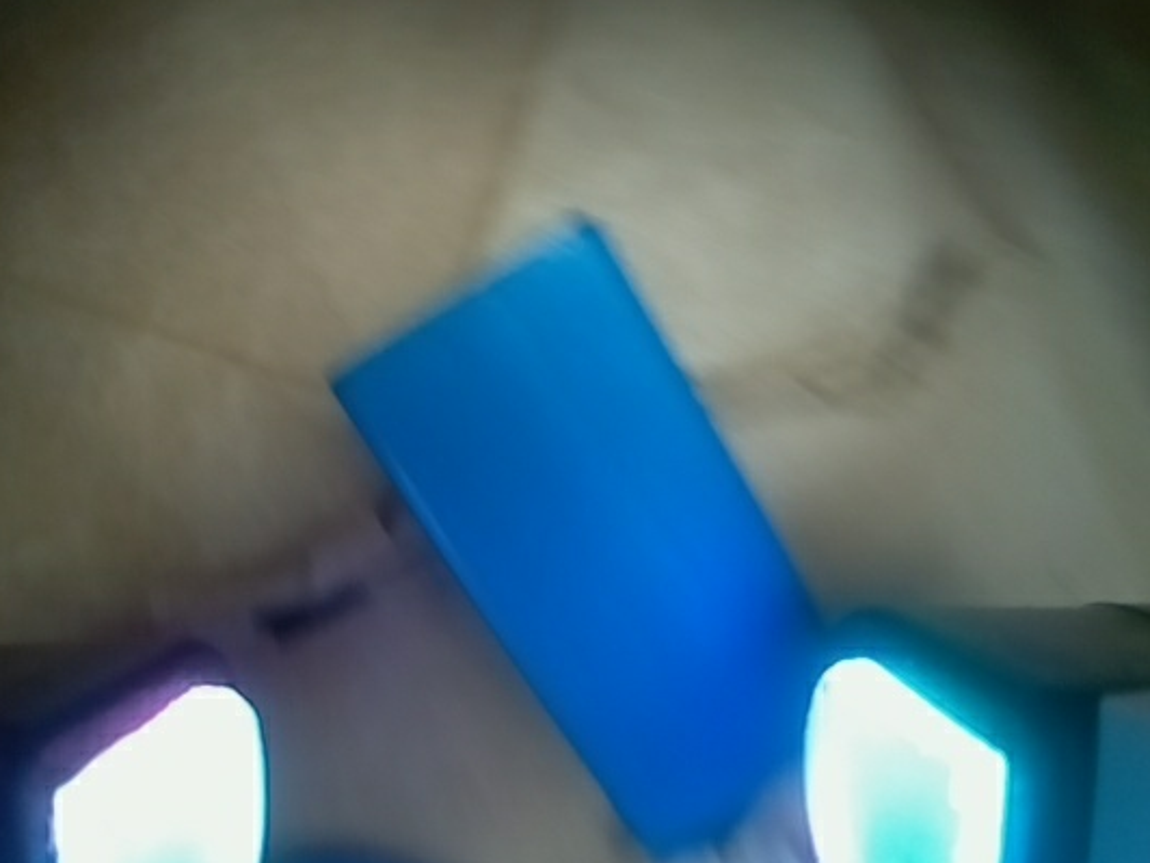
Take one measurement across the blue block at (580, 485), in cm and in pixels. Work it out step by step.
Actual size ≈ 5.9 cm
Edges: (457, 298), (770, 773)
Size in the image = √((770 - 457)² + (773 - 298)²) = 569 px
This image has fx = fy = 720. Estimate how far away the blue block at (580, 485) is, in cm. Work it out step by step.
Depth = focal length × actual size / size in the image = 720 × 5.9 / 569 = 7.5 cm
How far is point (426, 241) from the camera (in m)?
0.088
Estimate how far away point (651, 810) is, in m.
0.073
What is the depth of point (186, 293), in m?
0.087
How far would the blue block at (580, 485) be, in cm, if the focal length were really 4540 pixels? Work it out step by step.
Depth = focal length × actual size / size in the image = 4540 × 5.9 / 569 = 47.1 cm
